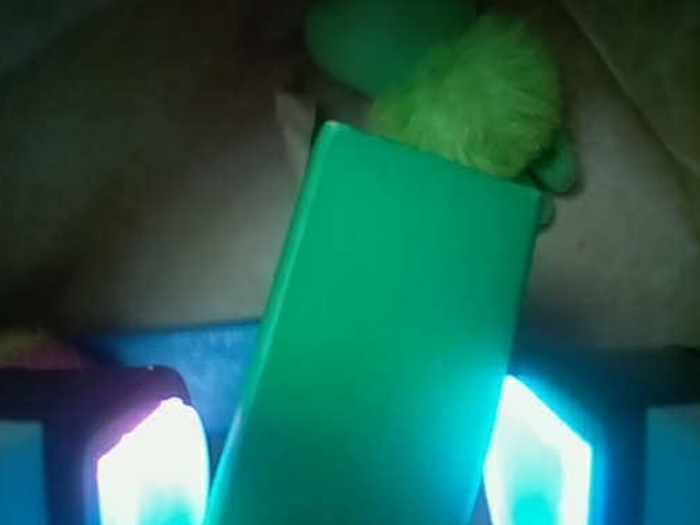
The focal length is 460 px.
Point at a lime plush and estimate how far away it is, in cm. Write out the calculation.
Position in the image: (475, 91)
Opposite edges: (427, 52), (529, 165)
Apparent span = √((529 - 427)² + (165 - 52)²) = 152 px
Actual span ≈ 3.6 cm
Distance from the camera = focal length × actual span / apparent span = 460 × 3.6 / 152 = 10.9 cm
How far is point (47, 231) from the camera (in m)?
0.136
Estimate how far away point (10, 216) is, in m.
0.128
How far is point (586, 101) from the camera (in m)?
0.119
